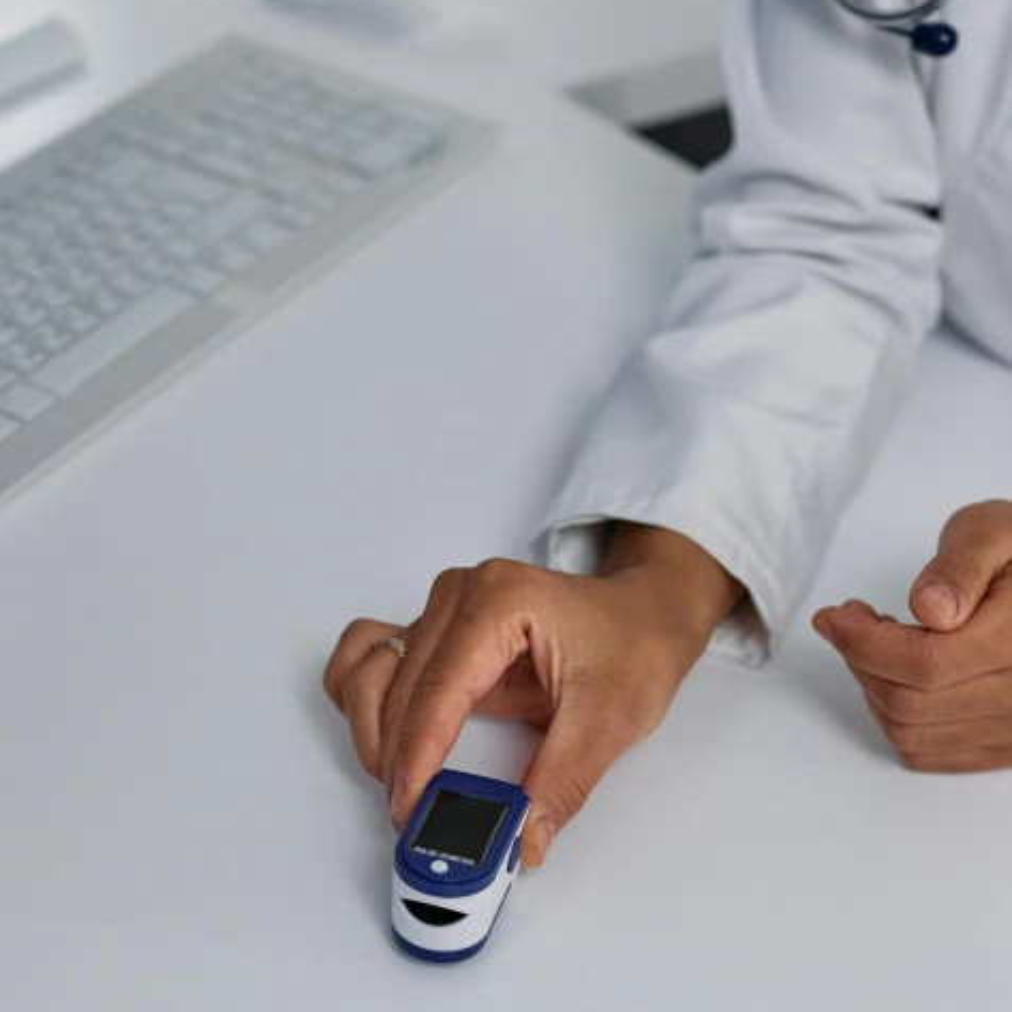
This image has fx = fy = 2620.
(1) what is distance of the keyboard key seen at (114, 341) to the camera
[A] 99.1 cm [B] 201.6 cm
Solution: A
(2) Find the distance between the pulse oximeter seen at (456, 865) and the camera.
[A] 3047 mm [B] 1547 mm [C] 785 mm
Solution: C
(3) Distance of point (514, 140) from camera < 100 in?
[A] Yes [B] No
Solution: A
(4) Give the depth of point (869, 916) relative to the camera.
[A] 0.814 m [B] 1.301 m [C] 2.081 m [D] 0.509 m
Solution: A
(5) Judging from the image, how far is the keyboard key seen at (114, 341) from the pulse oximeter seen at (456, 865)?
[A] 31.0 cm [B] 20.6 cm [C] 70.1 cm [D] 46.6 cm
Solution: A
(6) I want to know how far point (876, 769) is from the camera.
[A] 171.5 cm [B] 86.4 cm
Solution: B
